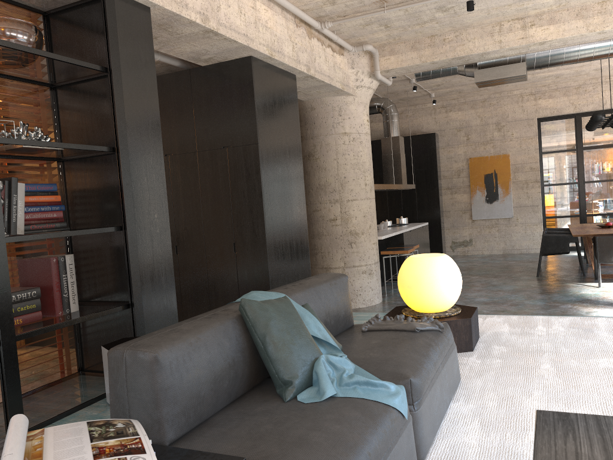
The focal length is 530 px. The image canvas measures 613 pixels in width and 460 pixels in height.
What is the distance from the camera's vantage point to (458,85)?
11190mm

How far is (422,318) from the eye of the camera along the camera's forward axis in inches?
121

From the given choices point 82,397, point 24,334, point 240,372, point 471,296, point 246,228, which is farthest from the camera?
point 471,296

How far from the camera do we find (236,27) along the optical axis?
4641 millimetres

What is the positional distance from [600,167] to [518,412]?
11121mm

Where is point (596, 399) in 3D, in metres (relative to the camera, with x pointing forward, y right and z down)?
(2.67, 1.46, 0.85)

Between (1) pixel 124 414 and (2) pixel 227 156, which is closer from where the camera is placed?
(1) pixel 124 414

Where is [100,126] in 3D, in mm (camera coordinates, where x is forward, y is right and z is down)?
(3574, -1384, -699)

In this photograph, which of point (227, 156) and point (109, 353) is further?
point (227, 156)

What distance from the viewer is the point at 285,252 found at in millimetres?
5589

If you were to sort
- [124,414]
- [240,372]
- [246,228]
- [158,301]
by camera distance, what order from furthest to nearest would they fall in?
[246,228] → [158,301] → [240,372] → [124,414]

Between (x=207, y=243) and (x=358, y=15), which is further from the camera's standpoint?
(x=358, y=15)

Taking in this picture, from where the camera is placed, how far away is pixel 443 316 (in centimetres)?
369

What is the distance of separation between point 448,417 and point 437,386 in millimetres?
217

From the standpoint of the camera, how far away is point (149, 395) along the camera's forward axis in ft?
5.43

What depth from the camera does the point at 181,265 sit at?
5669mm

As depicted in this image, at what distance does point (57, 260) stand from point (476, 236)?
441 inches

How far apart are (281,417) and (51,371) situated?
2464mm

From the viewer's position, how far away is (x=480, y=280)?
9.24 meters

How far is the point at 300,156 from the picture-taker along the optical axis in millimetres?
6047

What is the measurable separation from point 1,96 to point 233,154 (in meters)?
2.28

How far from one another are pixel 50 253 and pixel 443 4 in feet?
15.9

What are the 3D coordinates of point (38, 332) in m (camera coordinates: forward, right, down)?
(2.87, -1.45, 0.56)
